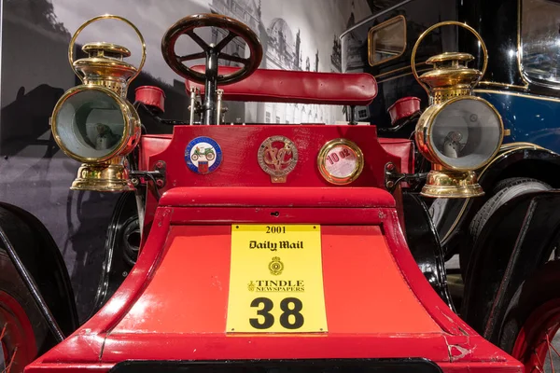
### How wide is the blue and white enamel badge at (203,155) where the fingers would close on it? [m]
0.075 m

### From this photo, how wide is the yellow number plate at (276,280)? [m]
0.184 m

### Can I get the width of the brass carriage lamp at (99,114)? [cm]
16.2 cm

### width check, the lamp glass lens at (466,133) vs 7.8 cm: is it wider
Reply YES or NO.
YES

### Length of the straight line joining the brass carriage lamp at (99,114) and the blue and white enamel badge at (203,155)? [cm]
21.0 cm

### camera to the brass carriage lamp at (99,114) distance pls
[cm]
111.8 cm

